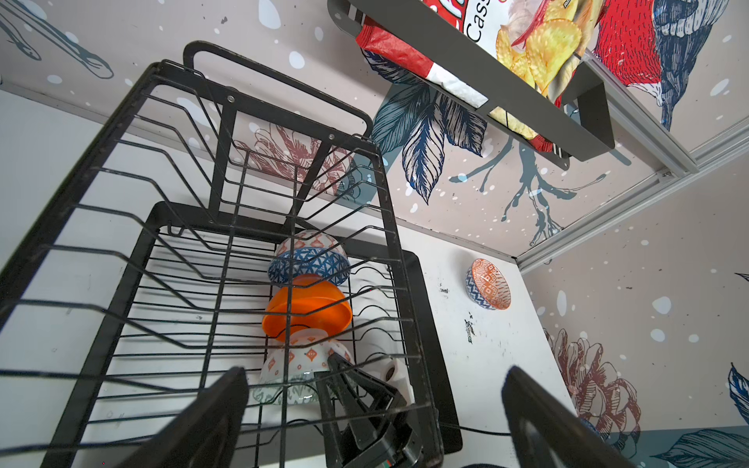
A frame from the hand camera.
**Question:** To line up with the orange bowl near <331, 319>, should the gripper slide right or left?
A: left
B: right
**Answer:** A

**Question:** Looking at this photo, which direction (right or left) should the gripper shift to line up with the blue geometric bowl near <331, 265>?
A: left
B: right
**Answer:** A

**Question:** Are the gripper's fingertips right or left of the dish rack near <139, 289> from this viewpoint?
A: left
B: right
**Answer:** B

